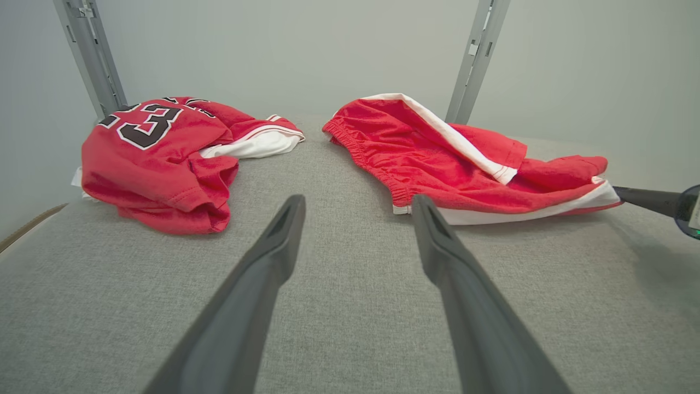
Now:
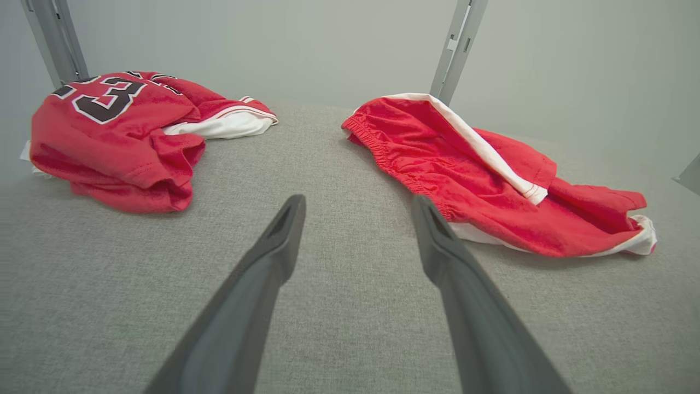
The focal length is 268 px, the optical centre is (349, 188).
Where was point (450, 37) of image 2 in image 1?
[471, 42]
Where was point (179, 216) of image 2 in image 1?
[218, 237]
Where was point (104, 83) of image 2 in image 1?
[144, 110]
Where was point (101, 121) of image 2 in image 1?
[143, 147]
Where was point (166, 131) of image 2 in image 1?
[203, 154]
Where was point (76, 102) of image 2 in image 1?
[120, 130]
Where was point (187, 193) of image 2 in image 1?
[225, 215]
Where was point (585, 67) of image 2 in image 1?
[616, 65]
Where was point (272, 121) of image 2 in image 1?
[299, 138]
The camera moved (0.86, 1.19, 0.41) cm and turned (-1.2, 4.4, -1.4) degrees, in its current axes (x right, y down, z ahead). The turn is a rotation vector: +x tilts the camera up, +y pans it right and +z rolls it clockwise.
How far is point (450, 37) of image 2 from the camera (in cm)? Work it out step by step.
Match in image 1: (471, 42)
Lens distortion: small
Corrected for the turn = (471, 42) rotated by (1.2, -4.4, 1.4) degrees = (452, 42)
Shift in y = 42 - 37 = 5 px, too small to triangulate
Depth: about 71.5 cm
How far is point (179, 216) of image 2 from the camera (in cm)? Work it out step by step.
Match in image 1: (218, 237)
Lens distortion: small
Corrected for the turn = (218, 237) rotated by (1.2, -4.4, 1.4) degrees = (191, 230)
Shift in y = 230 - 216 = 14 px
Pixels from centre = 230 - 188 = 42 px
Depth = (focal length * move down - pixels from centre * move ahead) / shift = (268 * 1.19 - 42 * 0.41) / 14 = (318.92 - 17.22) / 14 = 301.7 / 14 = 21.6 cm
